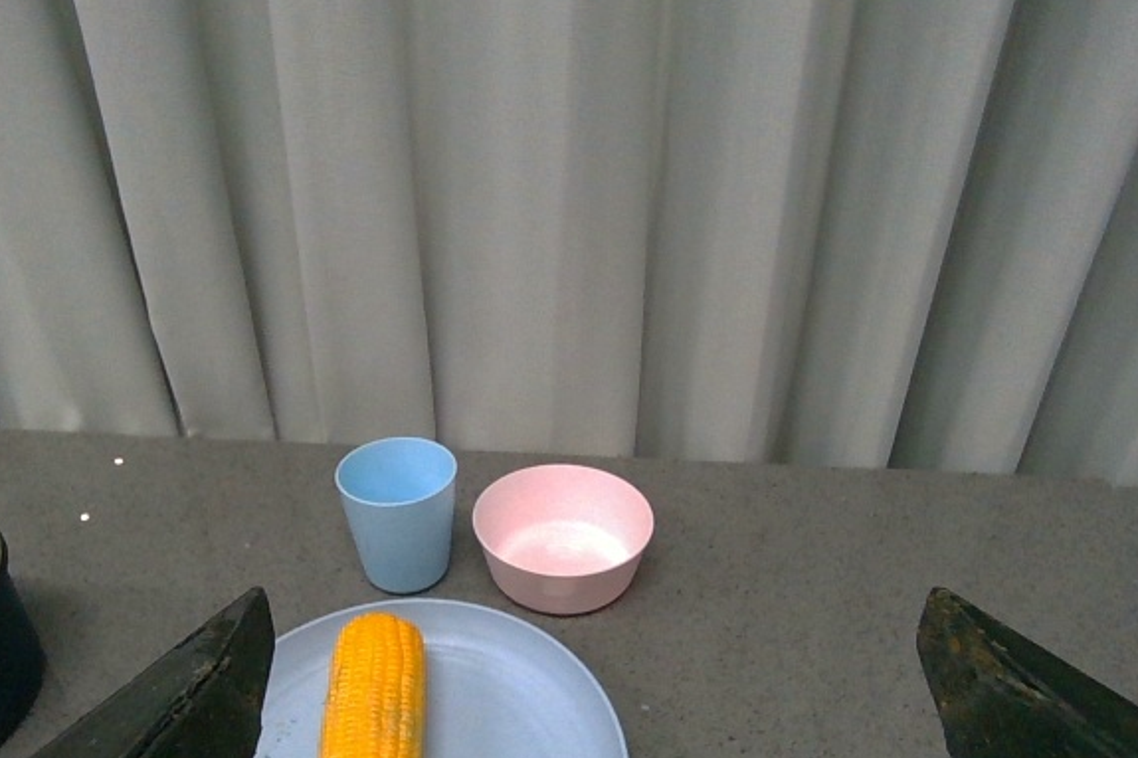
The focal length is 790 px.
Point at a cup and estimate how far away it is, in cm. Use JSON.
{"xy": [392, 481], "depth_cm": 54.5}
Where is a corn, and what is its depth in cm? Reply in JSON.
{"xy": [377, 703], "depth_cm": 38.8}
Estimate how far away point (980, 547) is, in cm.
56.4
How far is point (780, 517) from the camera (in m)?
0.598
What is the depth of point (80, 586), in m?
0.537
